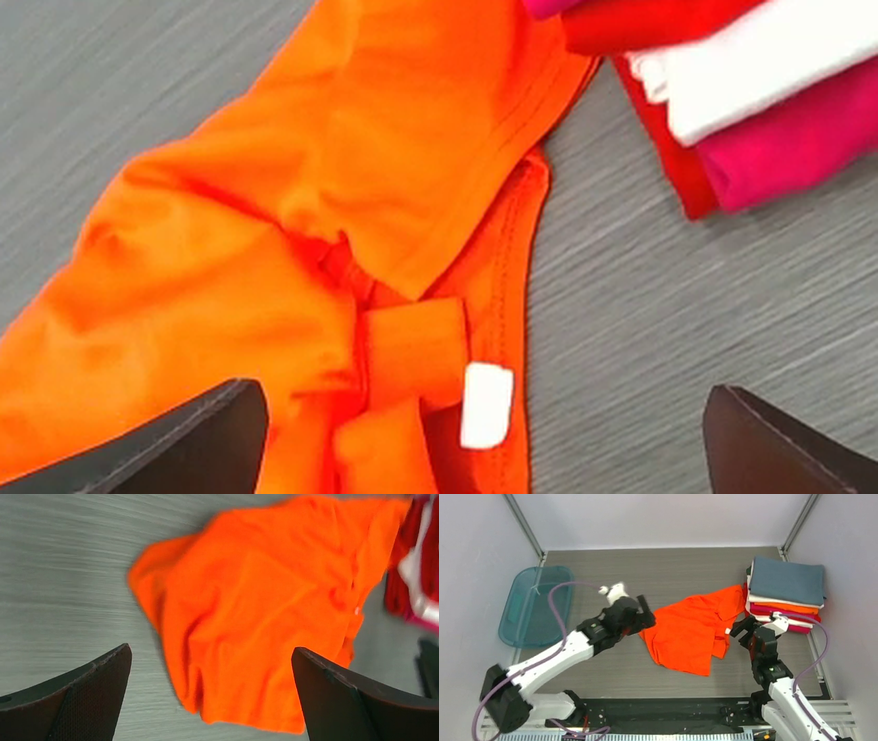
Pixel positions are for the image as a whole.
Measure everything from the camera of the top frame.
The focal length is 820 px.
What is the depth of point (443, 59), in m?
0.288
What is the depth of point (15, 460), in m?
0.332
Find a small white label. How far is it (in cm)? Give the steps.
Location: (484, 407)
Opposite edges: (481, 447), (491, 365)
Span in the image = √((491 − 481)² + (447 − 365)²) = 83 px
True span ≈ 2.6 cm
Depth = focal length × true span / span in the image = 820 × 2.6 / 83 = 25.7 cm
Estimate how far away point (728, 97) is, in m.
0.186
